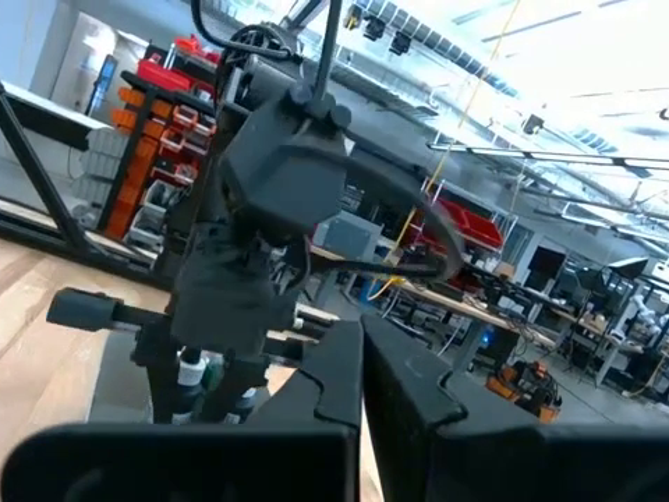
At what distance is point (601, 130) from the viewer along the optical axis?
5.105 meters

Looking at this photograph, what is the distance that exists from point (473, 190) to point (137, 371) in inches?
209.54

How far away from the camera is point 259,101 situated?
28.9 cm

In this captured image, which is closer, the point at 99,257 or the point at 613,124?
the point at 99,257

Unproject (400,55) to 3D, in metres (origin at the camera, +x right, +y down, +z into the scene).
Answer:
(0.723, -2.159, 4.991)

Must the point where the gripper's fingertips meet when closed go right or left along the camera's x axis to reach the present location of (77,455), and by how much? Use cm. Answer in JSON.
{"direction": "left", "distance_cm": 2.6}

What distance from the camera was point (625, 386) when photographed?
492.7 centimetres

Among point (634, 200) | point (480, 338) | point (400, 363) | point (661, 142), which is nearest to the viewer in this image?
point (400, 363)

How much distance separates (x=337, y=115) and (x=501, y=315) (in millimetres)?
3322

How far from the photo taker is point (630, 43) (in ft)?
13.081

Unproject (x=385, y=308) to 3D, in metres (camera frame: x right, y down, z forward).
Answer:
(0.435, 0.502, 3.927)

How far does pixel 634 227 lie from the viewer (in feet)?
17.500

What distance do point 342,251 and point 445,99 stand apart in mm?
3357

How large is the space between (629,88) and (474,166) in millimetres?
1627

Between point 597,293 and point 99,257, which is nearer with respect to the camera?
point 99,257

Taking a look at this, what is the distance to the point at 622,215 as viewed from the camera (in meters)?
5.343

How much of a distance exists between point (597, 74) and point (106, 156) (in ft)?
15.013

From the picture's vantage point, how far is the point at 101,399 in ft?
1.271

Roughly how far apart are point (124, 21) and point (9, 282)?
4913 mm

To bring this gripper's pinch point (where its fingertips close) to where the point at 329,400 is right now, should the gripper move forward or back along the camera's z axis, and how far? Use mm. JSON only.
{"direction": "back", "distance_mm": 45}

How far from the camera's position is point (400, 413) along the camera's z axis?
72 millimetres

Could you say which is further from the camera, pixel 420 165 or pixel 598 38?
pixel 420 165

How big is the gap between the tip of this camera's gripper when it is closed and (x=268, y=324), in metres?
0.135

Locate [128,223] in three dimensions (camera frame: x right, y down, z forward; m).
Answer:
(-1.164, -0.154, 2.488)

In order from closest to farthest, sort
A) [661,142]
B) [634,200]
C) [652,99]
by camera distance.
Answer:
[652,99], [661,142], [634,200]

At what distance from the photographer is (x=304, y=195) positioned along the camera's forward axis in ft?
0.728

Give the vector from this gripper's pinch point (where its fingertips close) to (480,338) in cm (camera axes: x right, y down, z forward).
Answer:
(103.7, 60.8, 316.3)
